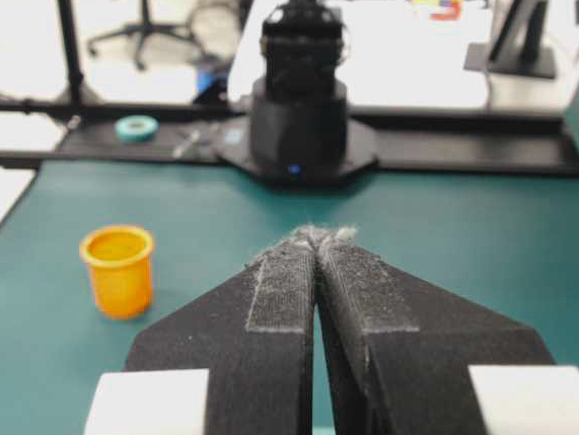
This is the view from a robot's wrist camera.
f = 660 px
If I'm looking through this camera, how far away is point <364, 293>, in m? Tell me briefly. In this image, the depth of point <364, 293> is roughly 0.109 metres.
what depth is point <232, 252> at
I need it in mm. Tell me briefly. The depth of point <232, 252> is 595 millimetres.
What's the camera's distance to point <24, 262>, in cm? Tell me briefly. Point <24, 262> is at a depth of 57.0 centimetres.
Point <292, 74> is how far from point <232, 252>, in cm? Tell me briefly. The segment joining point <232, 252> and point <292, 74> has a length of 18.4 centimetres.
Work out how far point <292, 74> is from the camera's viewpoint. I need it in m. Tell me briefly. Relative to the camera, point <292, 74> sits at a depth of 0.639 metres.
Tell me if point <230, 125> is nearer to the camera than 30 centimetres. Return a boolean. false
